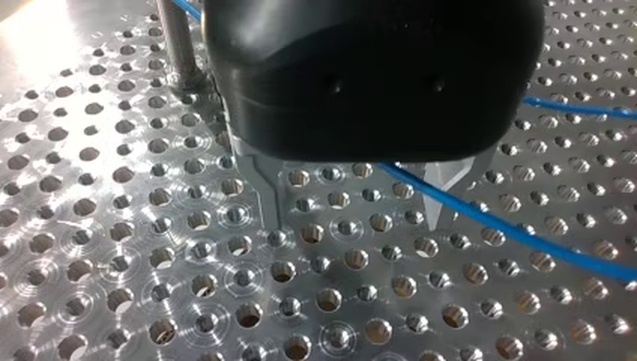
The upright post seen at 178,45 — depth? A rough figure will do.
0.21m

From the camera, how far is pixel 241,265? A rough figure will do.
0.17m

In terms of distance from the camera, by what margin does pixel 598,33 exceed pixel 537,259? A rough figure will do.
0.10m

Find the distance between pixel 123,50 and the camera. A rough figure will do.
0.24m

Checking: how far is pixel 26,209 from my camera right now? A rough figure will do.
0.18m

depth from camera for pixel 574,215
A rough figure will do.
0.19m

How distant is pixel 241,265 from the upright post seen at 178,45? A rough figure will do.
0.11m

